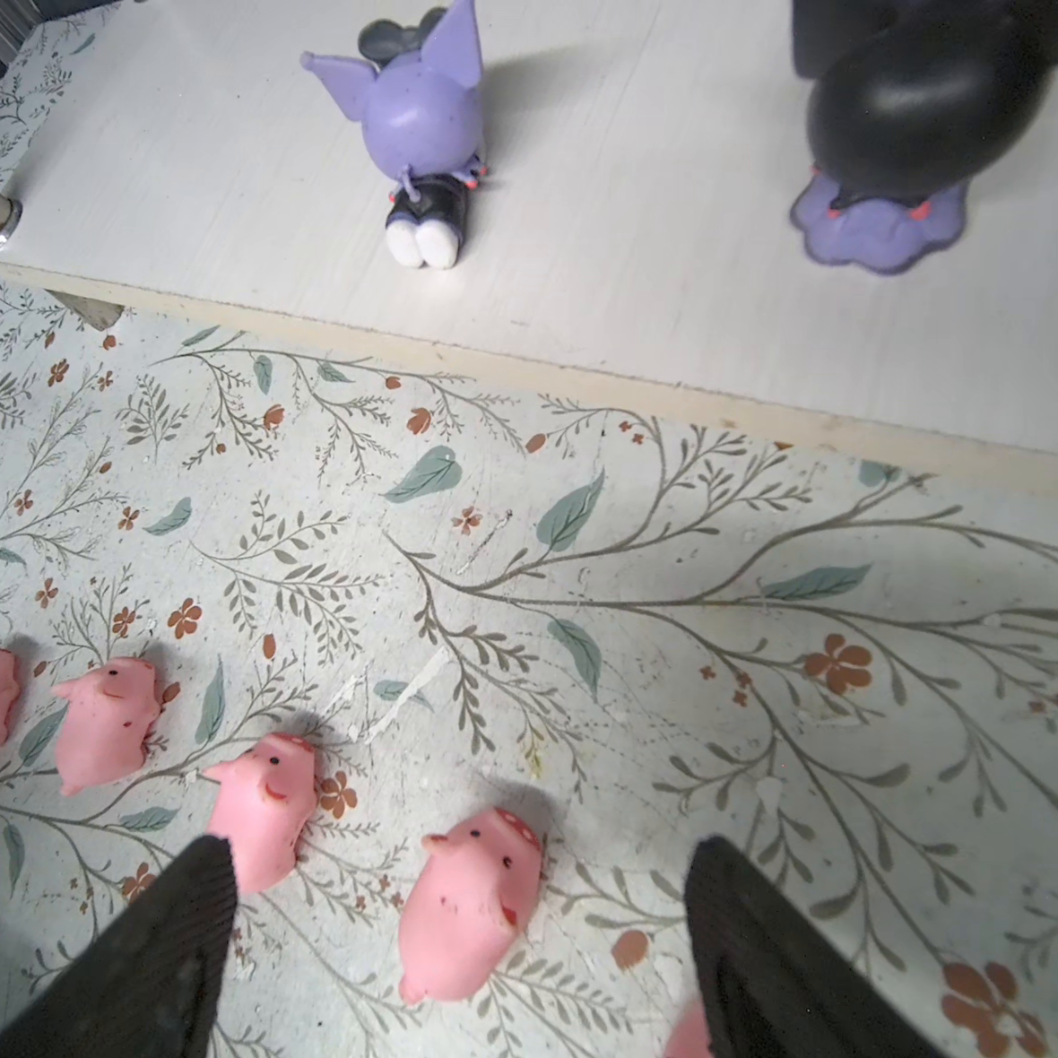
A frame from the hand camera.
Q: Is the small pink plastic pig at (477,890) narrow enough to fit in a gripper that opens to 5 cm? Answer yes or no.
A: yes
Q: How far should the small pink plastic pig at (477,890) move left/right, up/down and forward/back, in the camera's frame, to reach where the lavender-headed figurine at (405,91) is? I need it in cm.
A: left: 1.9 cm / up: 20.0 cm / forward: 0.2 cm
